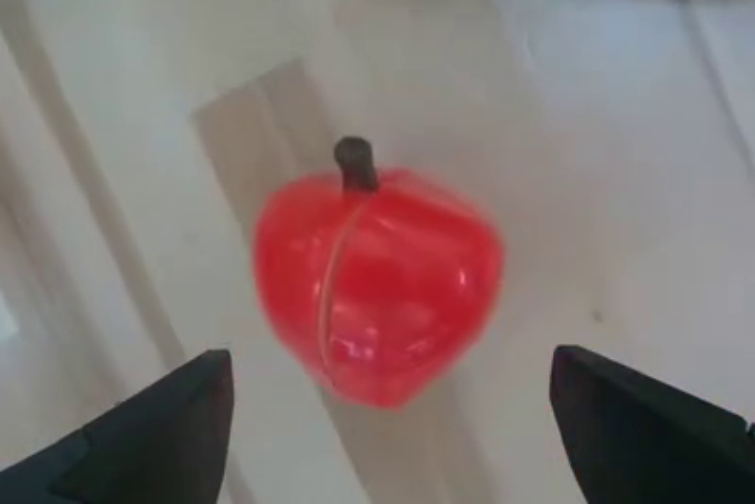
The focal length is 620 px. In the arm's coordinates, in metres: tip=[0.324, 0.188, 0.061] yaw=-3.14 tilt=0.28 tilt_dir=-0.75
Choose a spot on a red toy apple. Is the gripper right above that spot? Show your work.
Red toy apple: at (377, 252)
Spot straight below the gripper: (406, 335)
Error right in the image ≈ -0.006 m
Error up in the image ≈ 0.018 m
Image right, in the arm's axes = (cos(yaw), sin(yaw)) = (cos(-3.14), sin(-3.14)) = (-1.000, -0.002)
Image up, in the arm's axes = (-sin(yaw), cos(yaw)) = (0.002, -1.000)
Move = error right × image right + error up × image up = -0.006 × (-1.000, -0.002) + 0.018 × (0.002, -1.000) = (0.006, -0.018) m
Target = tip + move = (0.324, 0.188) + (0.006, -0.018) = (0.330, 0.170) m
Length of the move = √(0.006² + (-0.018)²) = 0.019 m
Lined up (within 0.02 m)? 0.019 < 0.02, so yes
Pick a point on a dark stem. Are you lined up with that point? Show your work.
Dark stem: at (356, 155)
Spot straight below the gripper: (406, 335)
Error right in the image ≈ -0.012 m
Error up in the image ≈ 0.037 m
Image right, in the arm's axes = (cos(yaw), sin(yaw)) = (cos(-3.14), sin(-3.14)) = (-1.000, -0.002)
Image up, in the arm's axes = (-sin(yaw), cos(yaw)) = (0.002, -1.000)
Move = error right × image right + error up × image up = -0.012 × (-1.000, -0.002) + 0.037 × (0.002, -1.000) = (0.012, -0.037) m
Target = tip + move = (0.324, 0.188) + (0.012, -0.037) = (0.336, 0.151) m
Length of the move = √(0.012² + (-0.037)²) = 0.039 m
Lined up (within 0.02 m)? 0.039 ≥ 0.02, so no
